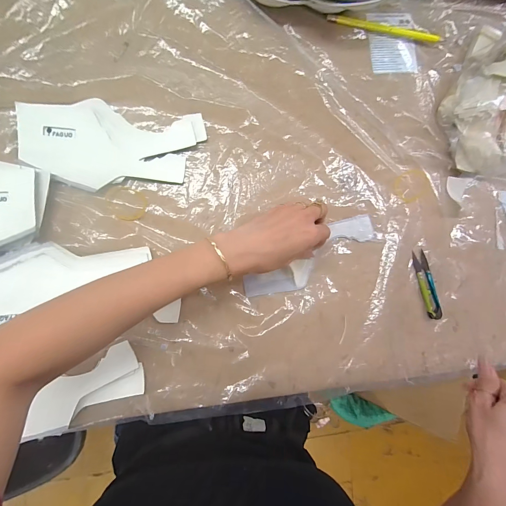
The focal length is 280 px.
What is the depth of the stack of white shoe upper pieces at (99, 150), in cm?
33.5
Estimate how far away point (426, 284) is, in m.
0.393
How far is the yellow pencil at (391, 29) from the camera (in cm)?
39.2
